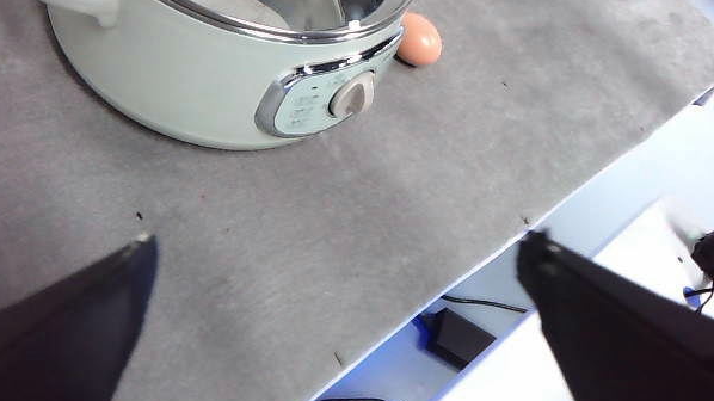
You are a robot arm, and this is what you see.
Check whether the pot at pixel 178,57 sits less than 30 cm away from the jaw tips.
Yes
